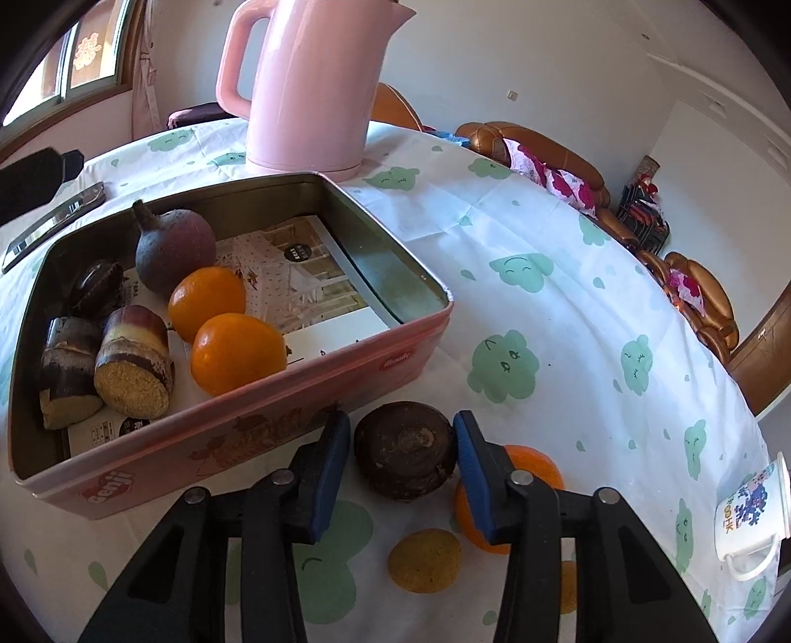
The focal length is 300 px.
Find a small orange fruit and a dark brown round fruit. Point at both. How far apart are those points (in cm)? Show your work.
Small orange fruit: pixel (210, 291), depth ≈ 11.2 cm
Dark brown round fruit: pixel (405, 443), depth ≈ 10.6 cm
Difference across the image ≈ 10.2 cm
Depth difference = 11.2 − 10.6 = 0.6 cm
Straight-line distance = √(difference across the image² + depth difference²) = √(10.2² + 0.6²) = 10.2 cm
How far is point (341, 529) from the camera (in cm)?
9.7
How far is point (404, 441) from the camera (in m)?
0.106
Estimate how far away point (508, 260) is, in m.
0.259
